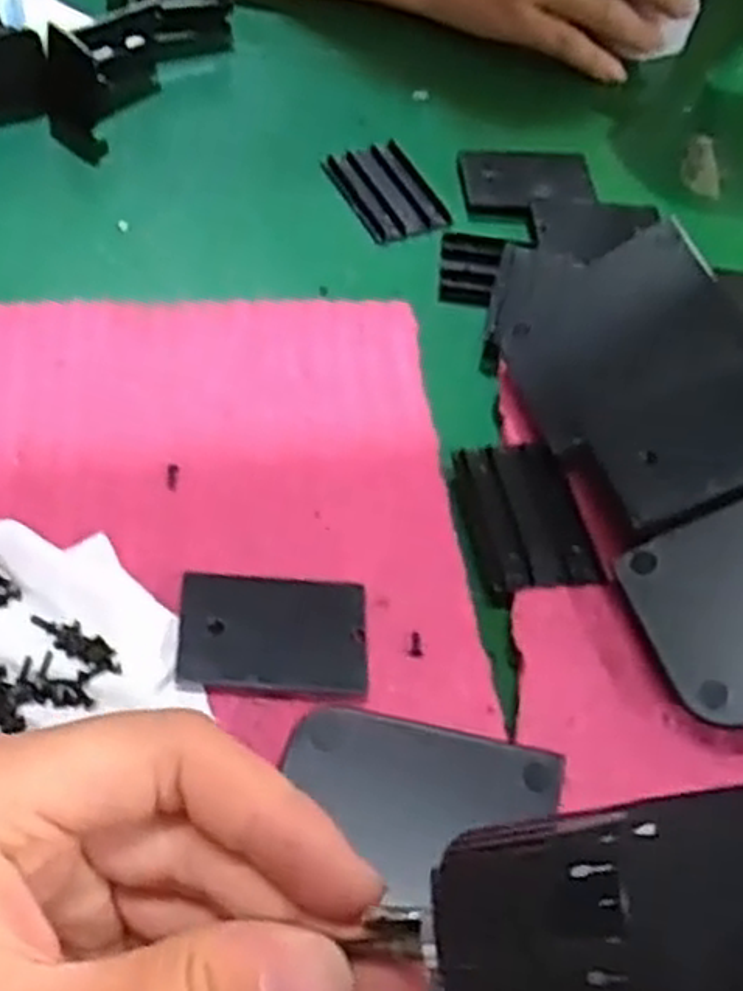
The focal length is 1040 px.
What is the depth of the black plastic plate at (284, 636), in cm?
30.8
